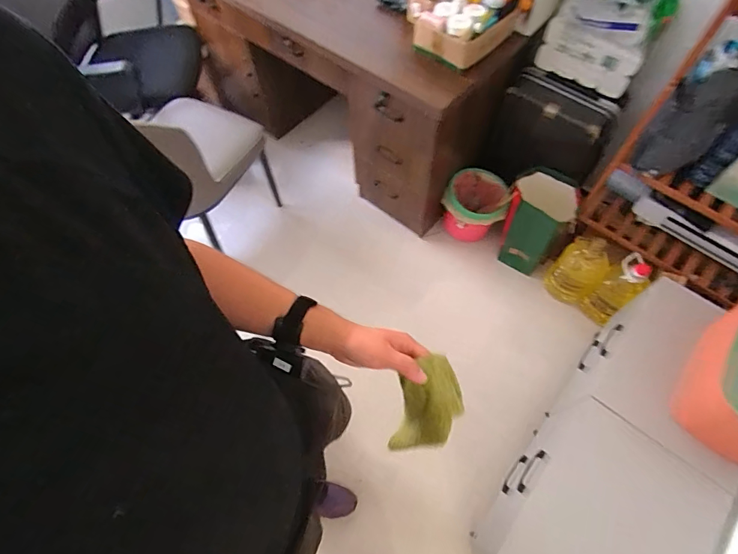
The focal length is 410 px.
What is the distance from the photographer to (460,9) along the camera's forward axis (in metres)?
1.231

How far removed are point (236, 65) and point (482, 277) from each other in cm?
153.0

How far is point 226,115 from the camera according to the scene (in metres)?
1.694

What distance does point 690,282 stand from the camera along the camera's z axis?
1.447 meters

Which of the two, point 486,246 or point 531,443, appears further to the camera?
point 486,246

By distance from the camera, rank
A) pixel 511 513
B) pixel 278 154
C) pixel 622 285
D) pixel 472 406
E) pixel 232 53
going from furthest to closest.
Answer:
1. pixel 278 154
2. pixel 232 53
3. pixel 472 406
4. pixel 622 285
5. pixel 511 513

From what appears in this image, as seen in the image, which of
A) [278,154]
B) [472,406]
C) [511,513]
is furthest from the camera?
[278,154]

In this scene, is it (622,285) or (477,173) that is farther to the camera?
(477,173)

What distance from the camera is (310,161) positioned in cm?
221.9

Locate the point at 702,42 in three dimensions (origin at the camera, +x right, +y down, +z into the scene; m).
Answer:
(0.925, -0.648, 1.140)

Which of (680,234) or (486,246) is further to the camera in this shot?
(486,246)

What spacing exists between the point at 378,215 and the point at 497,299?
702 millimetres

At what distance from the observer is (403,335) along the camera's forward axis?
1.761 ft

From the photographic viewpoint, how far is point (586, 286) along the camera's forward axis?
1.594 metres

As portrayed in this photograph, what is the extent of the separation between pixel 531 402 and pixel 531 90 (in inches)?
46.27

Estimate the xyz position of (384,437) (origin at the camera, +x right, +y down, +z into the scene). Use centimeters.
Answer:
(6.2, 63.2, 161.9)

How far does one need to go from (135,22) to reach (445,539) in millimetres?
2434

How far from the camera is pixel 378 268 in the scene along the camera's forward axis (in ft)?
6.832

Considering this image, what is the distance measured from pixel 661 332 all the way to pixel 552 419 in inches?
17.98

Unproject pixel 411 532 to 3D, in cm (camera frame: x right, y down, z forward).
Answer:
(14.6, 87.7, 141.2)

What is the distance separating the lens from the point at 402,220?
1.981m

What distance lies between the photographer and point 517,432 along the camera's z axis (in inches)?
60.26

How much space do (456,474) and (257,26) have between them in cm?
179.8
